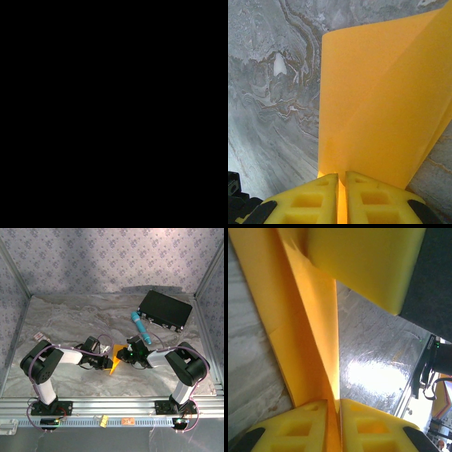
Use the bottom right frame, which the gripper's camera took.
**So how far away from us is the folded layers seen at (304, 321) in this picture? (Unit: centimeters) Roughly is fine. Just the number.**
8

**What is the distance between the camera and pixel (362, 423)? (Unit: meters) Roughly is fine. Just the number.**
0.07

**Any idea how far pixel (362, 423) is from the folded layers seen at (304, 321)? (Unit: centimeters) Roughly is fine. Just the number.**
5

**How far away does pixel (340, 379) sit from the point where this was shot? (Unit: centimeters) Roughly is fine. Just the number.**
12

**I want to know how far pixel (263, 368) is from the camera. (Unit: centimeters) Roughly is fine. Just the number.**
7

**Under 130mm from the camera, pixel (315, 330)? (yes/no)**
yes

